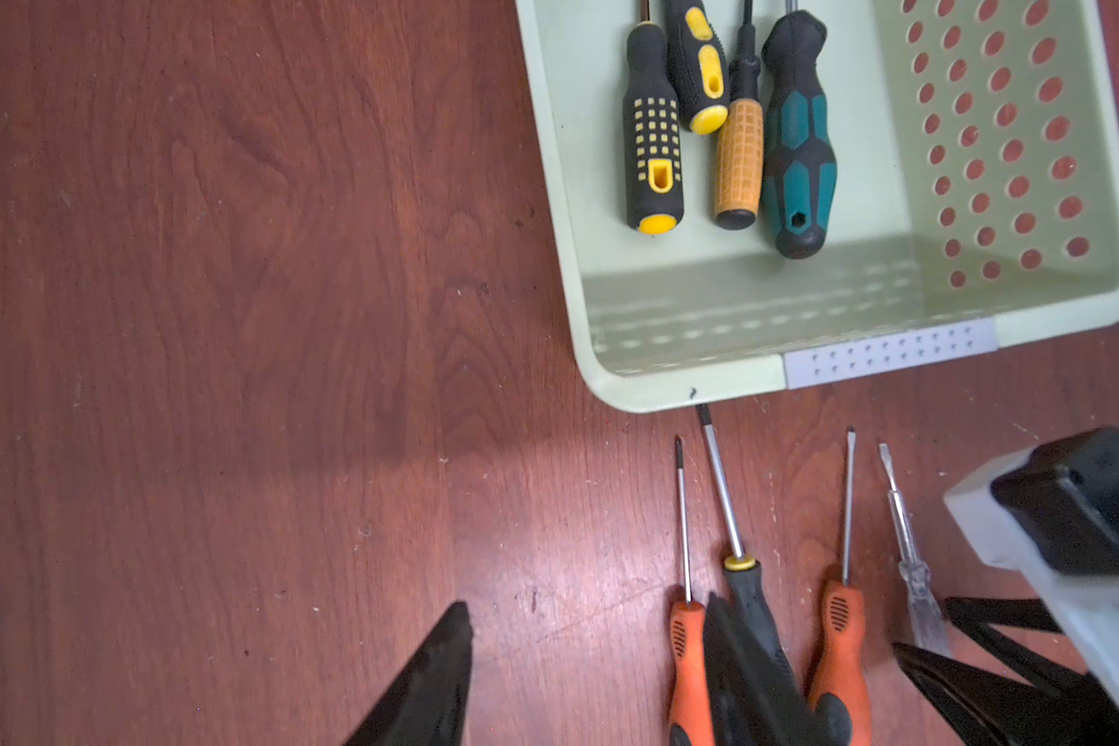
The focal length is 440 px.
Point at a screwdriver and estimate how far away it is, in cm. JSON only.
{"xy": [798, 173], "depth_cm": 20.4}
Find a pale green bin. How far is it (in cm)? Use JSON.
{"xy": [698, 317], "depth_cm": 22.3}
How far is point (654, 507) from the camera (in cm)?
21.7
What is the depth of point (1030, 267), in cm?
19.2
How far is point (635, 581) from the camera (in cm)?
21.5
